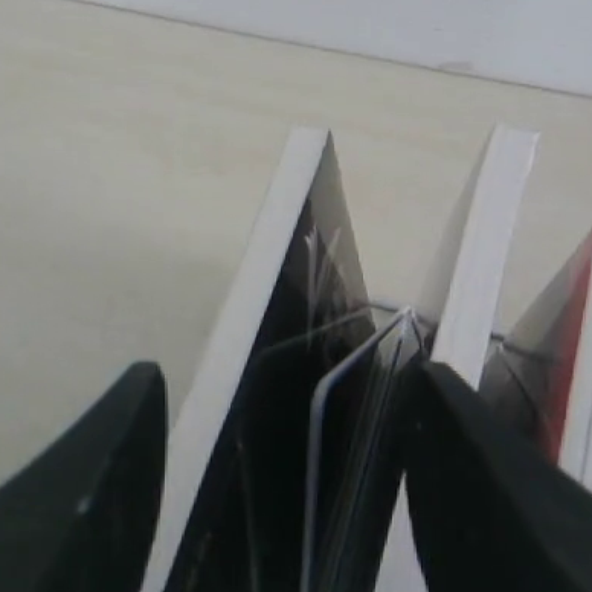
**Question:** Estimate the straight-line distance from the gripper tips to the black book at (x=267, y=461).
**Answer:** The fingertips are 3.6 inches from the black book at (x=267, y=461).

